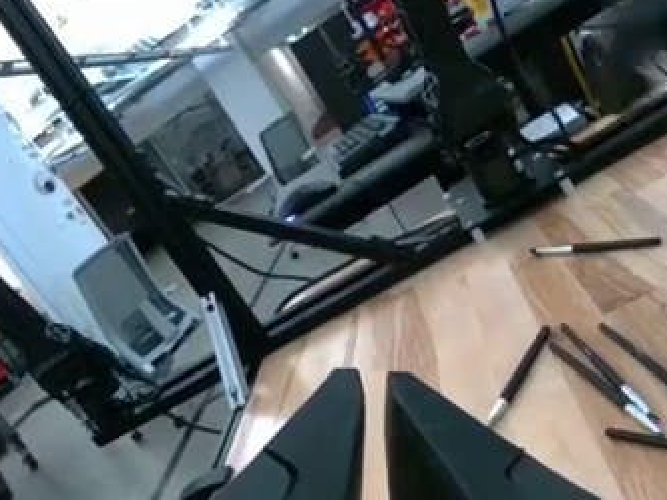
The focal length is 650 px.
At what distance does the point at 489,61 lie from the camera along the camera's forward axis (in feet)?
3.70

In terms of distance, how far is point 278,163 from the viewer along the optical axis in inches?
191.42

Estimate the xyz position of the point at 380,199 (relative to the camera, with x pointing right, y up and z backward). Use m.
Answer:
(0.082, 0.087, -1.165)

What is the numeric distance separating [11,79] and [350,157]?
11.391 feet

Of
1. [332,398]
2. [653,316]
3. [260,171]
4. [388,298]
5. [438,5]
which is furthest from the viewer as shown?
[260,171]

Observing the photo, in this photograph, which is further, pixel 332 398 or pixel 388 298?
pixel 388 298

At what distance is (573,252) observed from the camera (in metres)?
0.59

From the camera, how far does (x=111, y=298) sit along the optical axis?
3.25m

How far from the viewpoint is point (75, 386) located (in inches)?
33.77

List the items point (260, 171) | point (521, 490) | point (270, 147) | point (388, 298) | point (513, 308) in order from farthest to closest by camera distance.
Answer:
point (260, 171)
point (270, 147)
point (388, 298)
point (513, 308)
point (521, 490)

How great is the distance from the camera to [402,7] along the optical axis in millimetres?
651

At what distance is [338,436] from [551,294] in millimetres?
501

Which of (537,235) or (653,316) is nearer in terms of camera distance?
(653,316)

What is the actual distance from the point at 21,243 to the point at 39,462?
4.918 ft

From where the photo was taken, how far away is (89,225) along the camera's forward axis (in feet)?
12.05

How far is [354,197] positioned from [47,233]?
291.0cm

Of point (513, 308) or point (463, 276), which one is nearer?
point (513, 308)

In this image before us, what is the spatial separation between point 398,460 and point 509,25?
47.00 inches

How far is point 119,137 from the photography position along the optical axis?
0.76 metres

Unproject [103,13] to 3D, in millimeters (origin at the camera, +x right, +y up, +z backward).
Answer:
(-1779, 1827, -5087)

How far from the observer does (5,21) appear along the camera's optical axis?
718 millimetres

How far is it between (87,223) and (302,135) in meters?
1.95

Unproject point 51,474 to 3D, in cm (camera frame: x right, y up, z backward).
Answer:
(-171.7, -136.7, -383.7)
